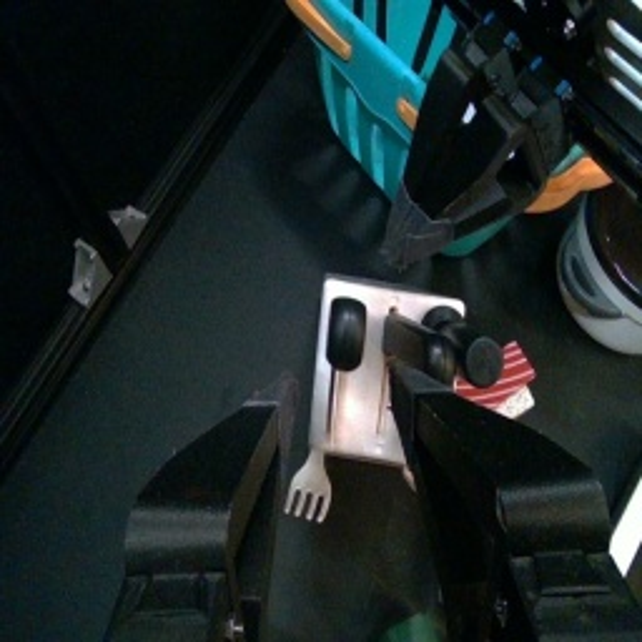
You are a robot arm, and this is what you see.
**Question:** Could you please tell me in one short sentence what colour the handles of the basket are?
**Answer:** The basket's handles are orange.

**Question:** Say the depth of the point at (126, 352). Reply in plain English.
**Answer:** The point at (126, 352) has a depth from the camera of 0.303 meters.

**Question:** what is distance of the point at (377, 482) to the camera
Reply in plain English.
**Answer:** The picture puts the point at (377, 482) at a depth of 0.277 meters.

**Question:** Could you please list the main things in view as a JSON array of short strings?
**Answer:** ["basket", "fork", "metal plate with black knobs", "red and white striped item", "pot-like container", "black gripper fingers", "dark surface"]

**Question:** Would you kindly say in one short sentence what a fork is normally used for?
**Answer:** A fork is normally used for picking up and eating food.

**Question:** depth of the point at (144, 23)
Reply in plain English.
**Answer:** The distance between the lens and the point at (144, 23) is 0.273 meters.

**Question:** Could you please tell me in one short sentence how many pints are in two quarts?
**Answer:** There are four pints in two quarts.

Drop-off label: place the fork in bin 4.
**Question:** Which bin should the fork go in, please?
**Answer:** Bin 4.

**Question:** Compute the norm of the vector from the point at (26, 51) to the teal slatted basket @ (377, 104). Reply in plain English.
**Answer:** The point at (26, 51) and the teal slatted basket @ (377, 104) sit about 0.208 meters from each other.

